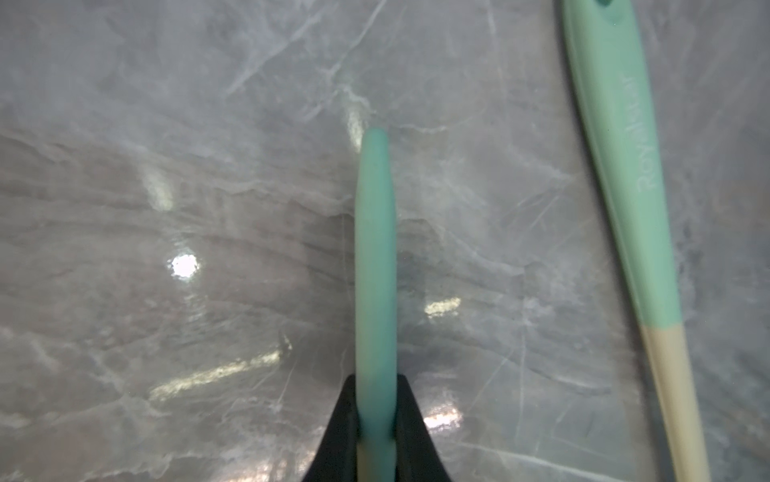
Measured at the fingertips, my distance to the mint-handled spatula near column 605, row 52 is 5.0 inches.
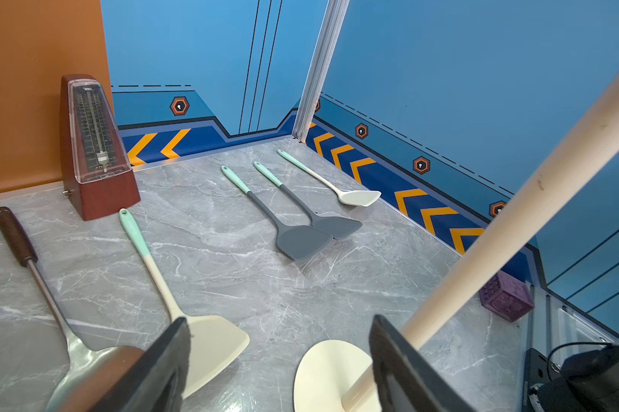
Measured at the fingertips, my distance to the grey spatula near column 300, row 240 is 15.2 inches.
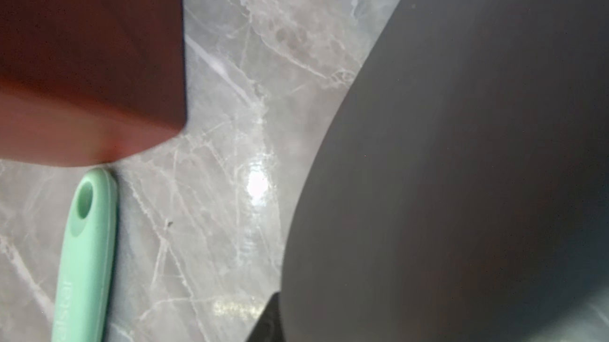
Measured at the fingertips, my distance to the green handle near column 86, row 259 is 3.7 inches.
